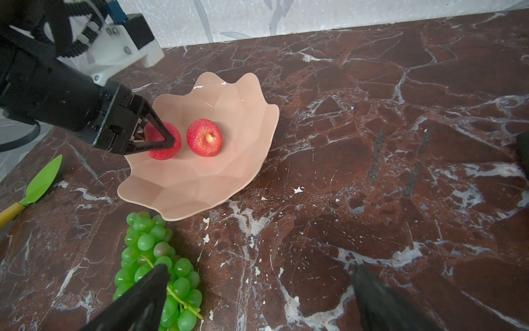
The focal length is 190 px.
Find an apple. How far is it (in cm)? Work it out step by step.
Location: (204, 136)
Edges: (189, 146), (219, 130)
Size in pixels = sqrt((219 - 189)**2 + (146 - 130)**2) = 34 px
Physical size ~ 5.4 cm
Depth = focal length * physical size / size in pixels = 190 * 5.4 / 34 = 30.2 cm
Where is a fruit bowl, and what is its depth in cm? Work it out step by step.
Location: (180, 185)
Edges: (163, 218), (234, 83)
Size in pixels = sqrt((234 - 163)**2 + (218 - 83)**2) = 153 px
Physical size ~ 23.6 cm
Depth = focal length * physical size / size in pixels = 190 * 23.6 / 153 = 29.3 cm
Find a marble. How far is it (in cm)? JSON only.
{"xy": [390, 182], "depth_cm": 23.9}
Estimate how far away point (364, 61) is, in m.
0.358
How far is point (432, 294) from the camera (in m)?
0.179
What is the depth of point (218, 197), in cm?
24.0
